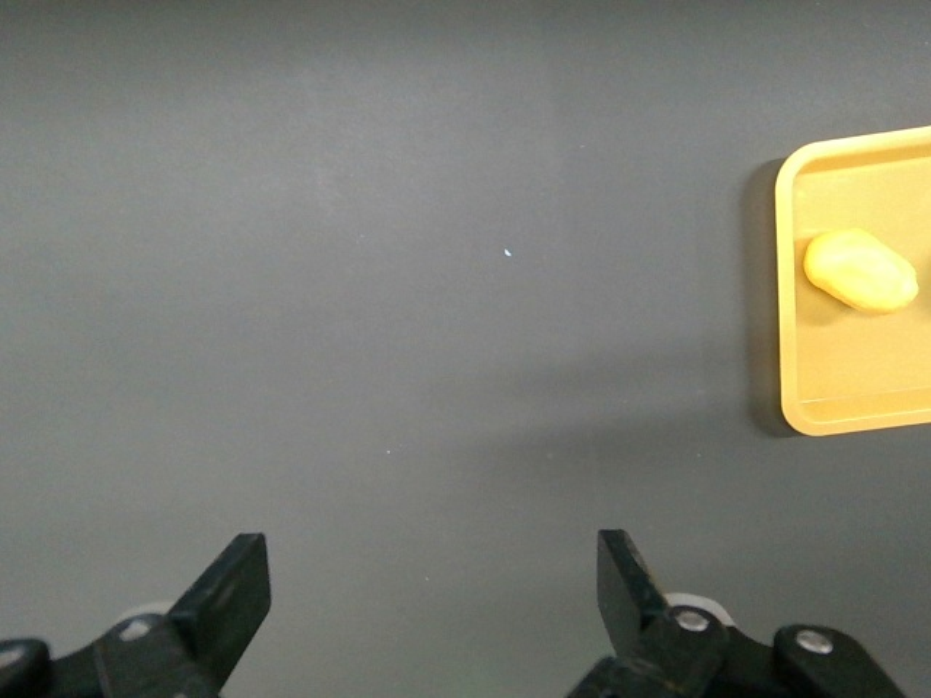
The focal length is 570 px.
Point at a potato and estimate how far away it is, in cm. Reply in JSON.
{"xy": [861, 274], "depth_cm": 46.8}
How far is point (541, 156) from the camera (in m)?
0.506
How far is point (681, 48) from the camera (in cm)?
48.7
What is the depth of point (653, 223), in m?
0.516
